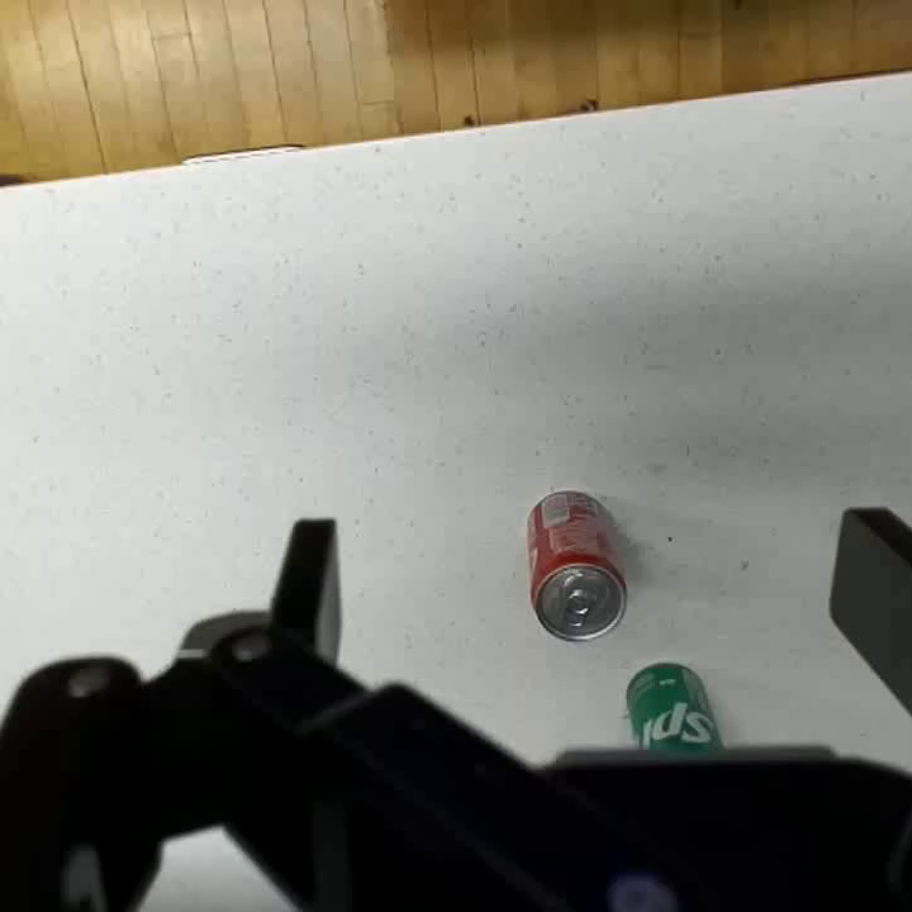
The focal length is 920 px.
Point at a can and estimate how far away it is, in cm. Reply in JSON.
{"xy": [575, 578], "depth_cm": 54.8}
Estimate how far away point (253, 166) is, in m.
0.572
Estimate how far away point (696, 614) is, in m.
0.662
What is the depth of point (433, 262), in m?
0.586
